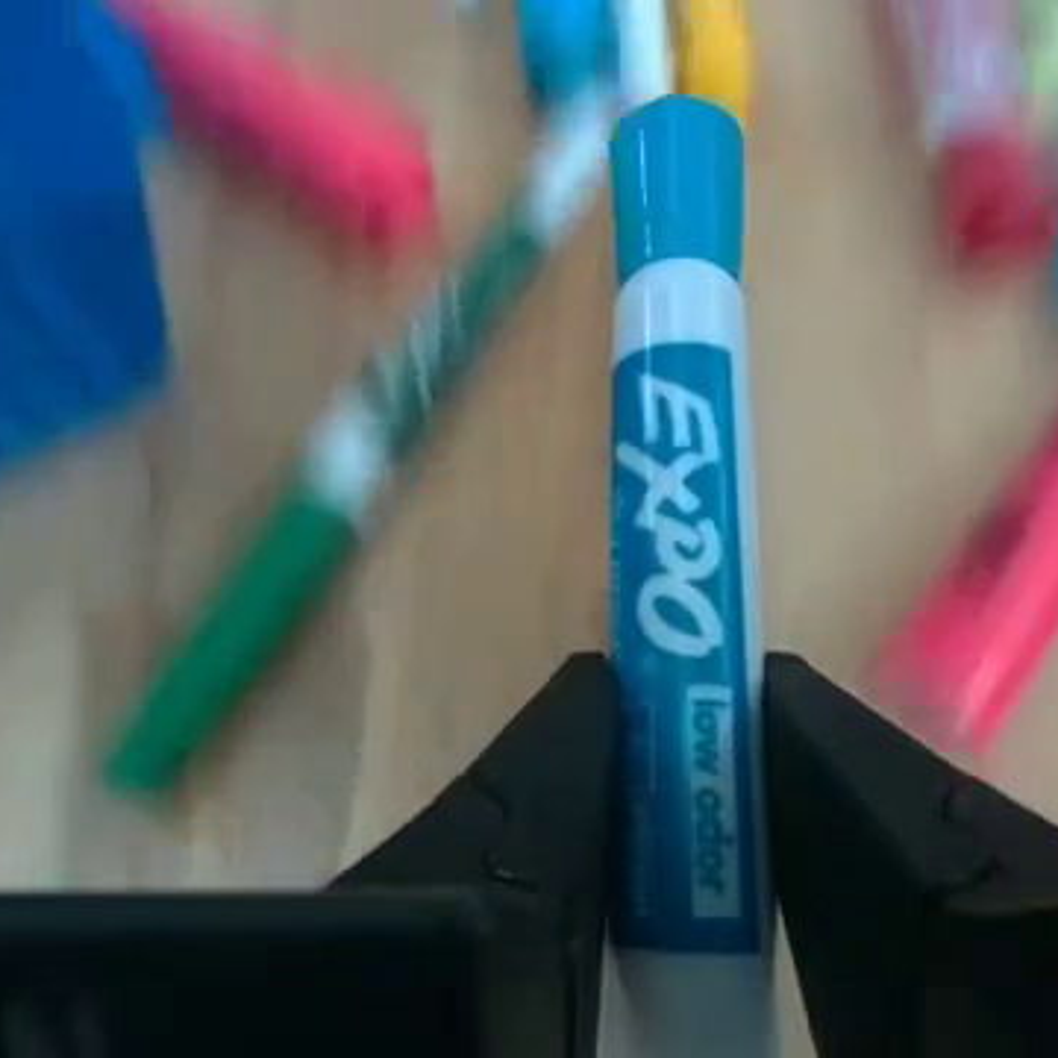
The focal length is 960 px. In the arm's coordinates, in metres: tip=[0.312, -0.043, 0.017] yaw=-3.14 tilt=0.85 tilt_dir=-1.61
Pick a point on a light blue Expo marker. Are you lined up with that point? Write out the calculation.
Light blue Expo marker: pixel (680, 530)
Spot straight below the gripper: (691, 704)
Error right in the image: about -0.003 m
Error up in the image: about 0.012 m
Image right, in the arm's axes = (cos(yaw), sin(yaw)) = (cos(-3.14), sin(-3.14)) = (-1.000, -0.002)
Image up, in the arm's axes = (-sin(yaw), cos(yaw)) = (0.002, -1.000)
Move = error right * image right + error up * image up = -0.003 * (-1.000, -0.002) + 0.012 * (0.002, -1.000) = (0.003, -0.012) m
Goal = tip + move = (0.312, -0.043) + (0.003, -0.012) = (0.315, -0.055) m
Distance to move = sqrt(0.003^2 + (-0.012)^2) = 0.012 m
Lined up (within 0.02 m)? 0.012 < 0.02, so yes
